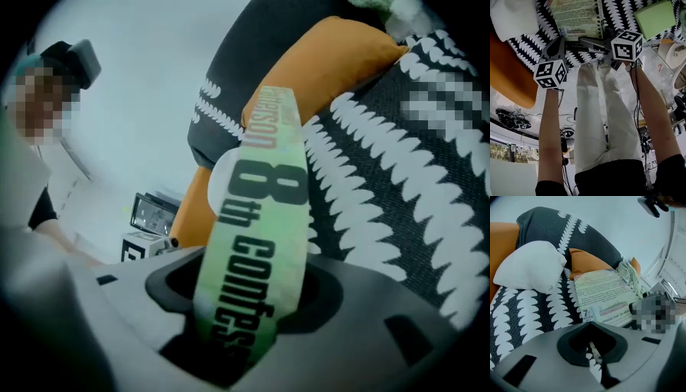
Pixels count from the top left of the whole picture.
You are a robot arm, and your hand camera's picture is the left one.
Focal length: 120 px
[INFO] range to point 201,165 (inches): 20
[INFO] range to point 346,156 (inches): 4
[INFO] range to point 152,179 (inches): 39
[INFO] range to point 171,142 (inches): 22
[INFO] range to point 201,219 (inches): 16
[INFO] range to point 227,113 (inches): 13
